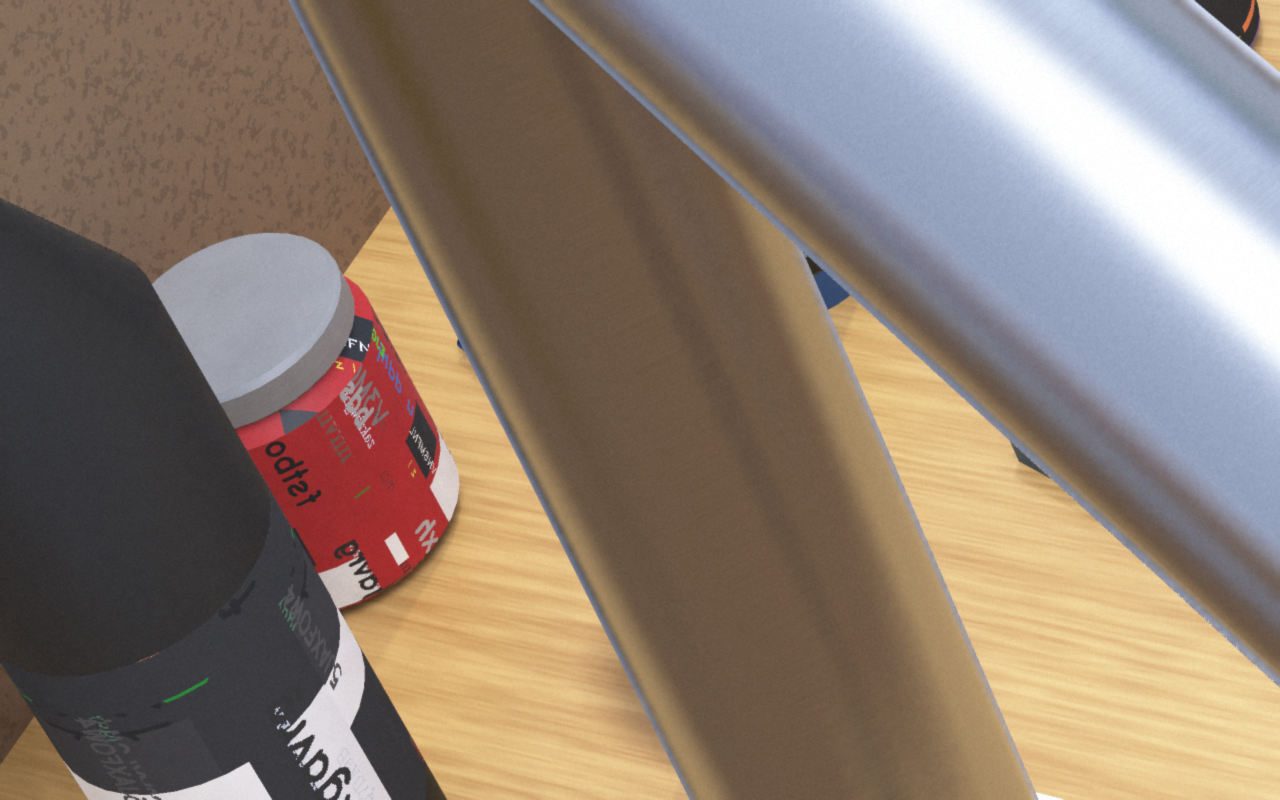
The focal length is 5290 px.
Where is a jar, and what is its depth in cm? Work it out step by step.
Pixel: (318, 405)
Endpoints: (230, 239), (416, 565)
Size in the image = sqrt((416 - 230)^2 + (565 - 239)^2) = 375 px
True size: about 11.6 cm
Depth = focal length * true size / size in the image = 5290 * 11.6 / 375 = 163.6 cm
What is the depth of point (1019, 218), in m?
0.754
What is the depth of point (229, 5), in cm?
170.7
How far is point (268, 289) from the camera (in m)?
1.617
